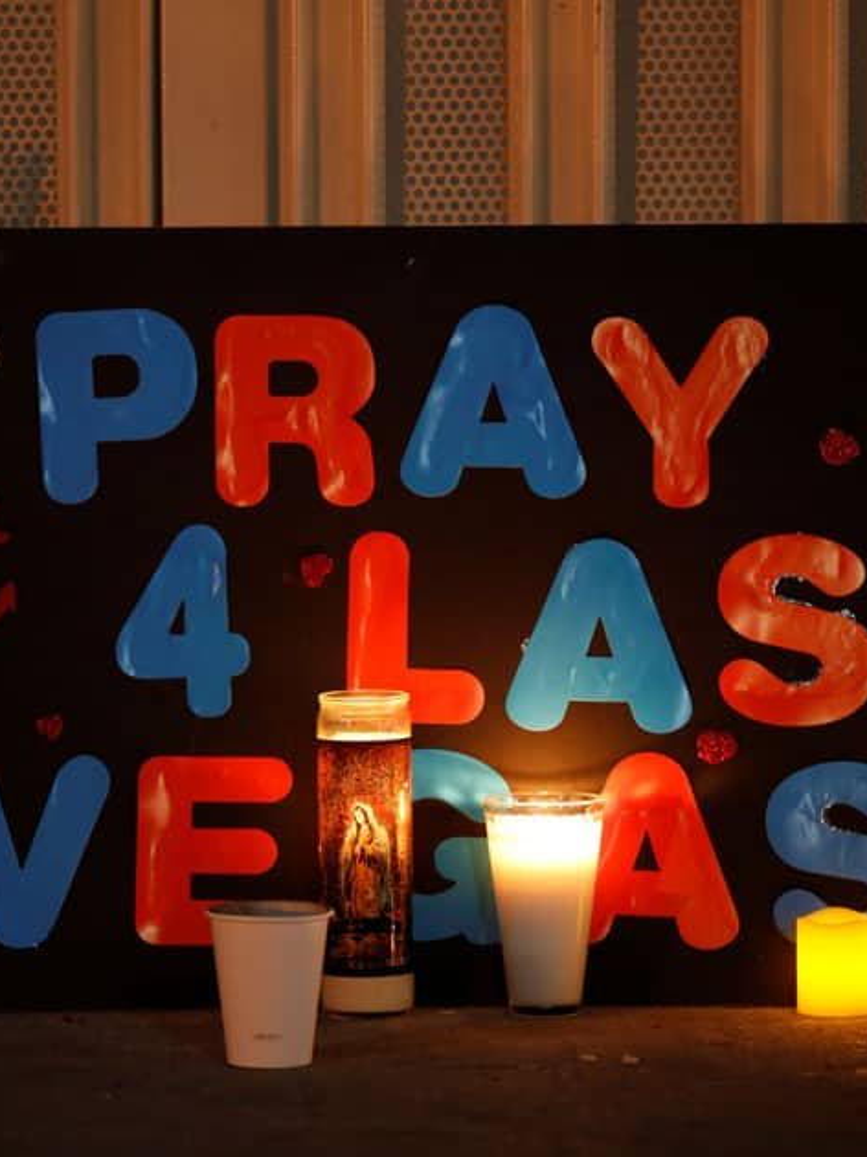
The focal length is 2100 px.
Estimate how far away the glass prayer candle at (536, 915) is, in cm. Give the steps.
Endpoints: (543, 791), (543, 1012)
Physical size ~ 35.4 cm
Apparent size = 1012 - 791 = 221 px
Depth = focal length * physical size / apparent size = 2100 * 35.4 / 221 = 336.4 cm
